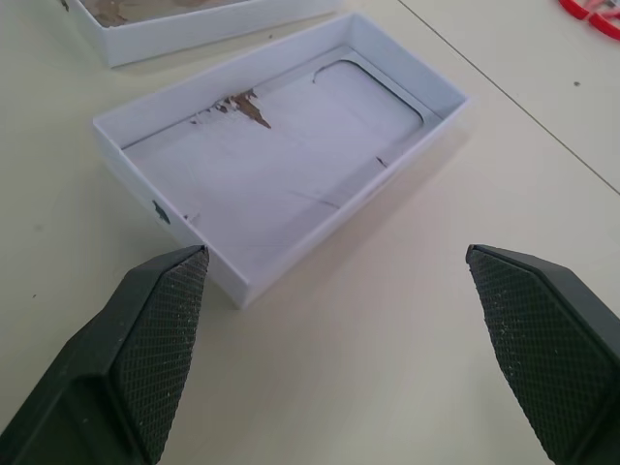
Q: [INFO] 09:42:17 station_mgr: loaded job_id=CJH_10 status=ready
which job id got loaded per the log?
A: The loaded job id is CJH_10.
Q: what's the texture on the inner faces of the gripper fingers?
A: fine grid-like mesh
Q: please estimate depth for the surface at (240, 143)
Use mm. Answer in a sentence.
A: The distance from the camera to the surface at (240, 143) is 203 mm.
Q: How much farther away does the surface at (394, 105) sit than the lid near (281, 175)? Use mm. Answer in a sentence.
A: The surface at (394, 105) is more remote from the camera than the lid near (281, 175) by 54 mm.
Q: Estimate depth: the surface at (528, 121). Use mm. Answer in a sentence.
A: From where the picture was taken, the surface at (528, 121) is about 289 mm away.
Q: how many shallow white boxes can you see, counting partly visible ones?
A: There are two, one of them cut off at the top edge.
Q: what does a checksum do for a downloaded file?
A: It lets you check that the file wasn't corrupted or changed along the way.
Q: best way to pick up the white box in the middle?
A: Pinch one of its thin upright walls gently so it doesn't bend.
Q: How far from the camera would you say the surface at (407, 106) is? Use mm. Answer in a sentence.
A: In camera coordinates, the surface at (407, 106) has a depth of 257 mm.
